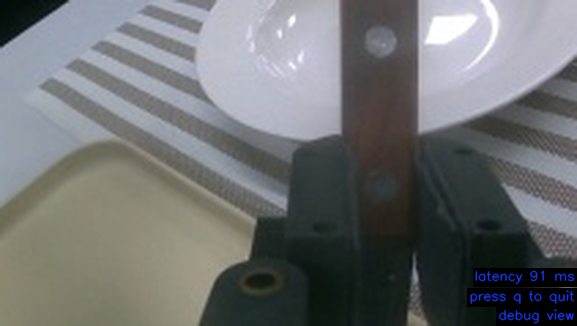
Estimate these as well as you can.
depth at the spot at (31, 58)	44.9 cm
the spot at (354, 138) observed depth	9.0 cm
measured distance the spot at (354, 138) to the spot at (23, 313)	23.2 cm
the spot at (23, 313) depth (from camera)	27.2 cm
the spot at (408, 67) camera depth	9.0 cm
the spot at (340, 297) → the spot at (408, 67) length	3.7 cm
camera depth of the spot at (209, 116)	33.1 cm
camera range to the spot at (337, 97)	29.9 cm
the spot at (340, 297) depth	7.6 cm
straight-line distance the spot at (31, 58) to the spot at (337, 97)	26.5 cm
